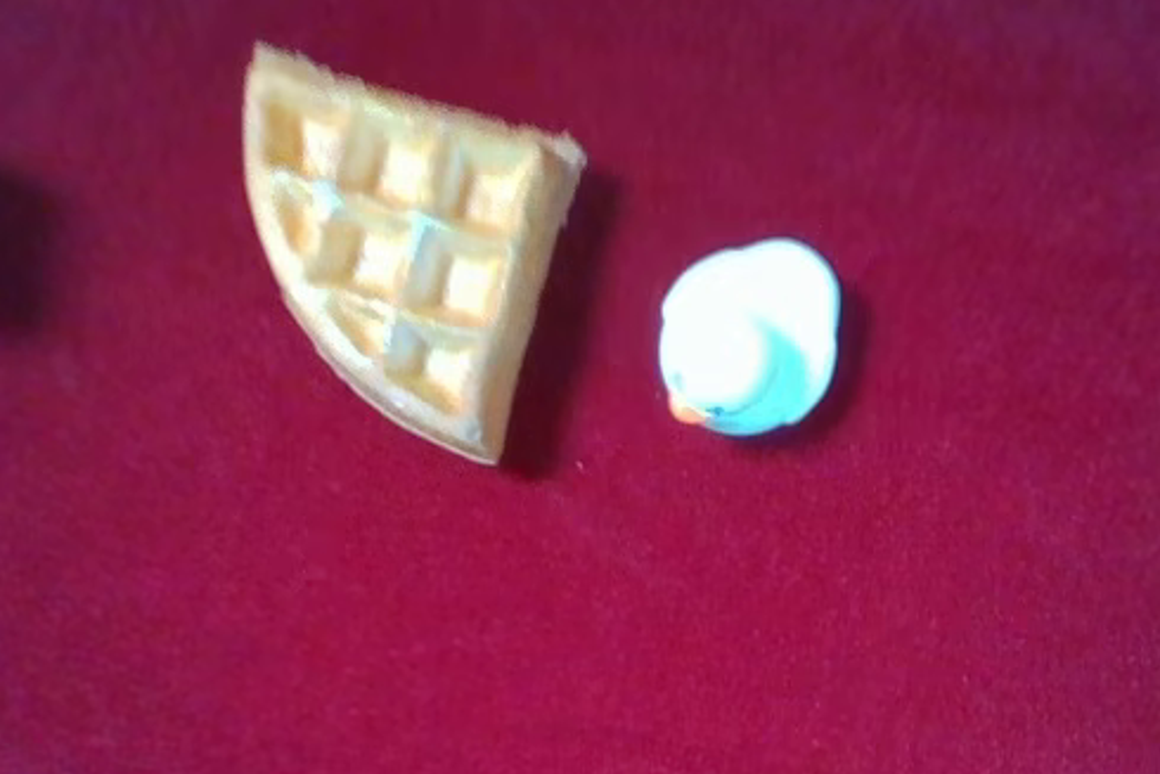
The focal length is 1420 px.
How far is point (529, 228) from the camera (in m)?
0.354
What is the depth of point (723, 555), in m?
0.384
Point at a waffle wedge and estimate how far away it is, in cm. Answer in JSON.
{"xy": [406, 237], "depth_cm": 35.7}
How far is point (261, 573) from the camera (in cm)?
39.0
